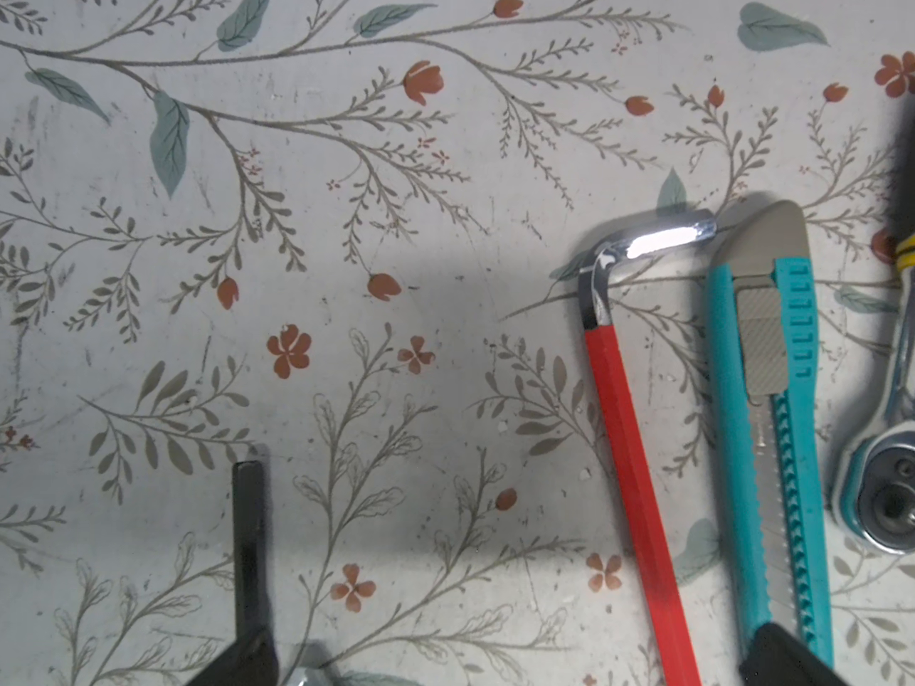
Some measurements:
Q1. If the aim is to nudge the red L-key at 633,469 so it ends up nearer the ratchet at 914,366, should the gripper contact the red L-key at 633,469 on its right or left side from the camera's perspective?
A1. left

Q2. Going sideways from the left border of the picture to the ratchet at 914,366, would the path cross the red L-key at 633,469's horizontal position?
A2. yes

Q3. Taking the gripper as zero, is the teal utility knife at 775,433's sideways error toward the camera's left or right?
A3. right

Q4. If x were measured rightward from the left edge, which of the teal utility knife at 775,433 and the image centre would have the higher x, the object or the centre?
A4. the object

